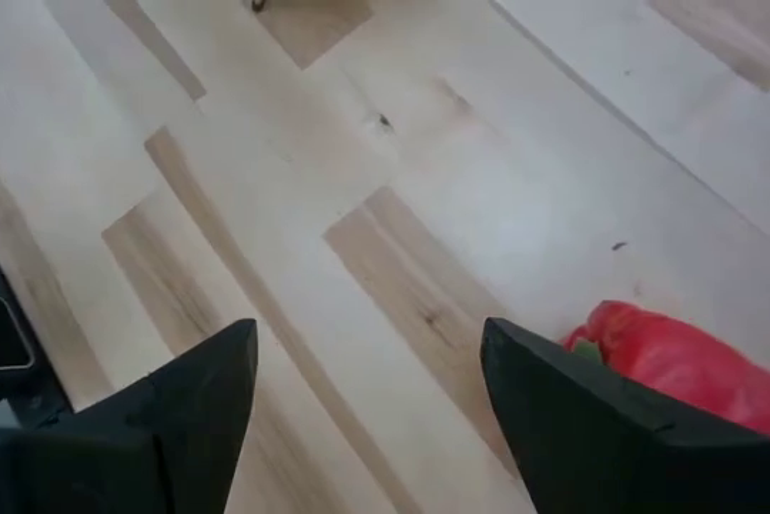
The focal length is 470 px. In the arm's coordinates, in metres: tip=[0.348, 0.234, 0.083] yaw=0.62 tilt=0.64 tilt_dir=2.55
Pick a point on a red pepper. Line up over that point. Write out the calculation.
Red pepper: pixel (673, 363)
Spot straight below the gripper: (408, 350)
Gap right in the picture ≈ 0.077 m
Gap up in the picture ≈ -0.006 m
Picture right, in the arm's axes = (cos(yaw), sin(yaw)) = (cos(0.62), sin(0.62)) = (0.814, 0.581)
Picture up, in the arm's axes = (-sin(yaw), cos(yaw)) = (-0.581, 0.814)
Move = gap right · picture right + gap up · picture up = 0.077 · (0.814, 0.581) + (-0.006) · (-0.581, 0.814) = (0.066, 0.040) m
Goal = tip + move = (0.348, 0.234) + (0.066, 0.040) = (0.414, 0.274) m
Length of the move = √(0.066² + 0.040²) = 0.077 m
Lined up before the move (within 0.02 m)? 0.077 ≥ 0.02, so no
